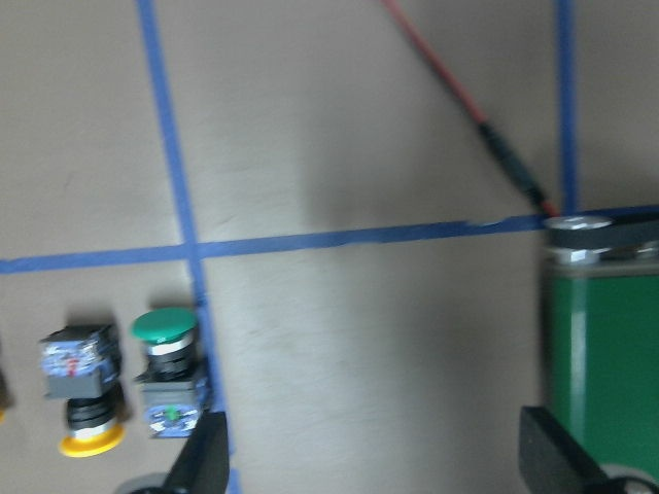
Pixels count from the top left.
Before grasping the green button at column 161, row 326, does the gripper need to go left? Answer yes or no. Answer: Yes.
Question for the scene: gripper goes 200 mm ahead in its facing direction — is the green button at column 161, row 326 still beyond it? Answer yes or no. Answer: No.
